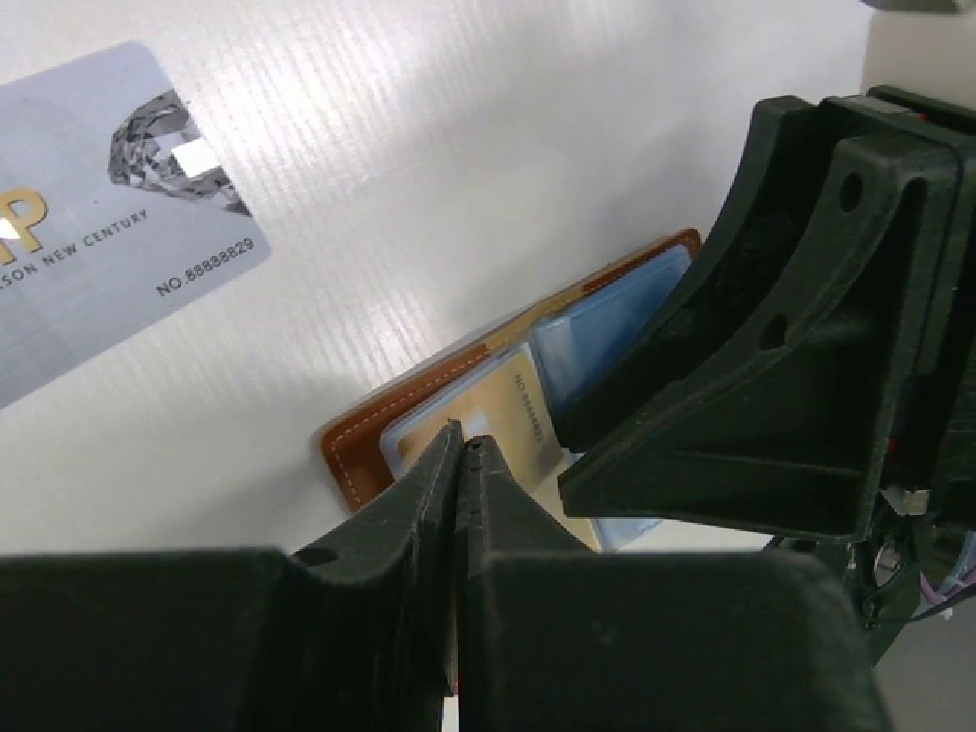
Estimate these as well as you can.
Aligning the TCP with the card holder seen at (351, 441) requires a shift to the left.
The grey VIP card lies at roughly 13 centimetres from the camera.
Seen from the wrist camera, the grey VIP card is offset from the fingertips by 8 centimetres left.
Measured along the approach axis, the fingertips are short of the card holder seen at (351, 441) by 1 centimetre.
